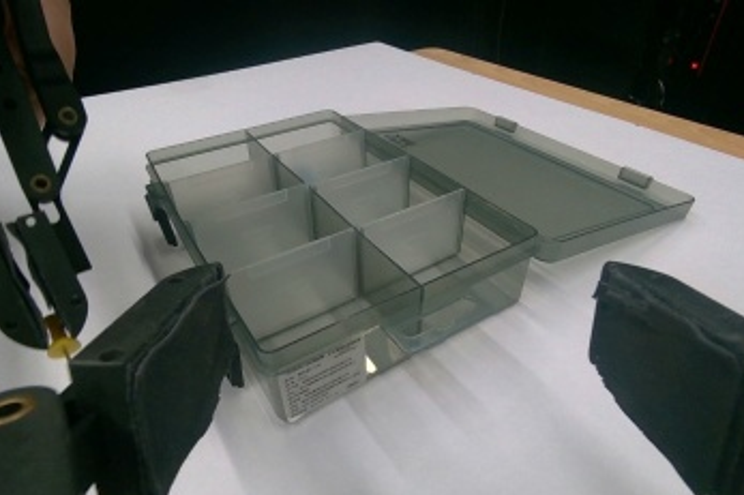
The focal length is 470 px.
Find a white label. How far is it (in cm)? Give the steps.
Position in the image: (329, 376)
Endpoints: (281, 400), (366, 359)
Size in the image = √((366 − 281)² + (400 − 359)²) = 94 px
Physical size ≈ 3.5 cm
Depth = focal length × physical size / size in the image = 470 × 3.5 / 94 = 17.5 cm
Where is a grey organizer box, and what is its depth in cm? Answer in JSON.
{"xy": [363, 230], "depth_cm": 21.1}
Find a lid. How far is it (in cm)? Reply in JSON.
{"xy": [588, 200], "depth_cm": 29.4}
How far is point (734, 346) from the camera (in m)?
0.06
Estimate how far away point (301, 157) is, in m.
0.28
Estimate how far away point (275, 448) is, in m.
0.17
